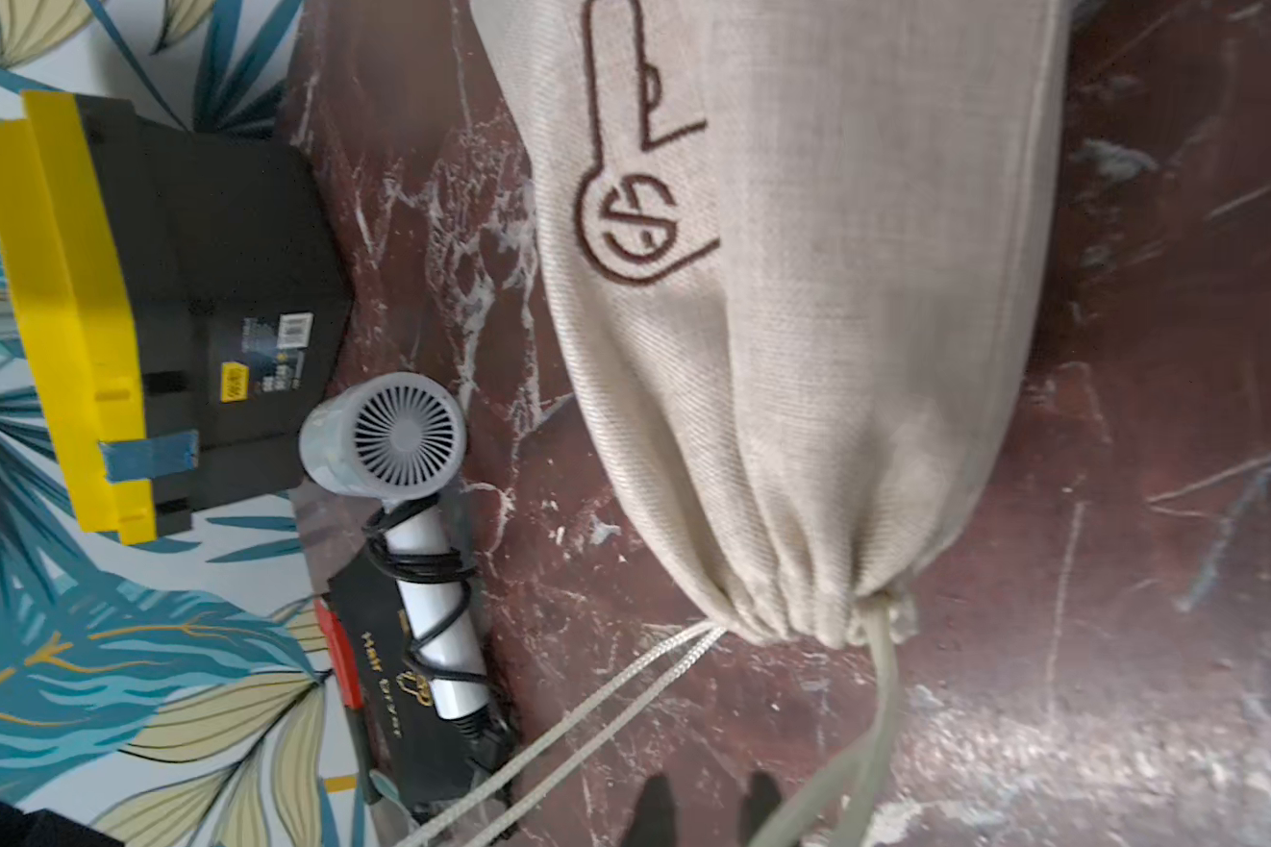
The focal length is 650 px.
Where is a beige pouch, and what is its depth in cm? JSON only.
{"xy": [795, 269], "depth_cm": 10.7}
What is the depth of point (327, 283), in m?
0.48
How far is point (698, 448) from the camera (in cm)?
14.1
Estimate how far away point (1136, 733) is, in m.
0.15
